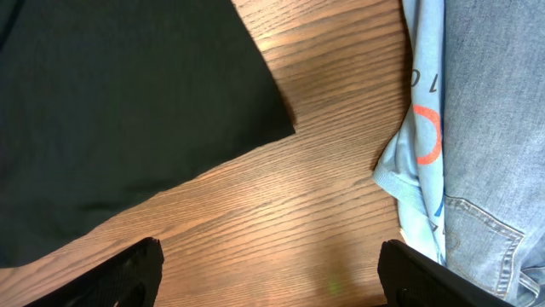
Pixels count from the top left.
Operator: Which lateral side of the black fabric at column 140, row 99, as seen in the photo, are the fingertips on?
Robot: right
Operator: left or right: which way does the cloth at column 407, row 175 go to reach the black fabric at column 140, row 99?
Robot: left
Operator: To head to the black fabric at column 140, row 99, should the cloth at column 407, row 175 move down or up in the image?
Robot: up
